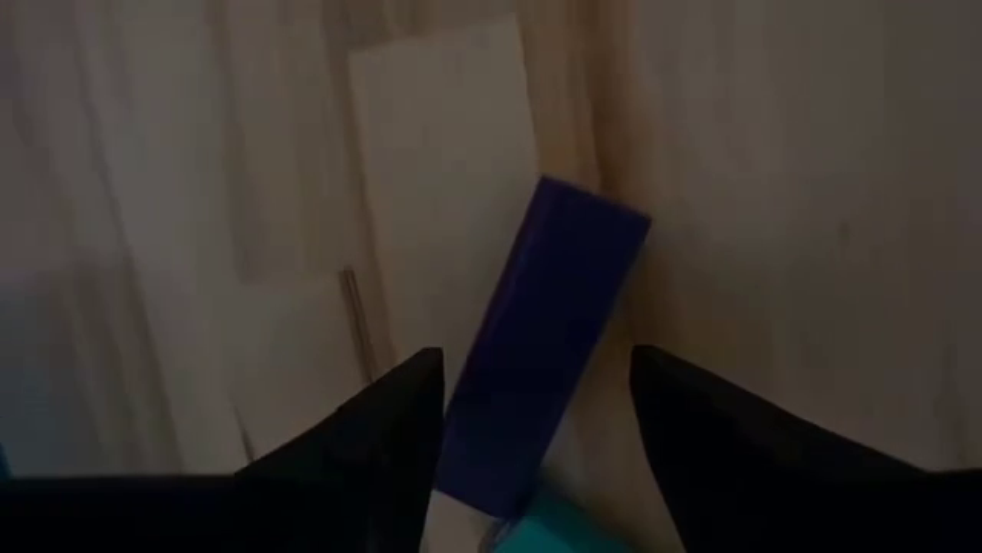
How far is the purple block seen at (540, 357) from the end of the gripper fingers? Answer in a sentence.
The Euclidean distance from the gripper fingertips to the purple block seen at (540, 357) is 0.003 meters.
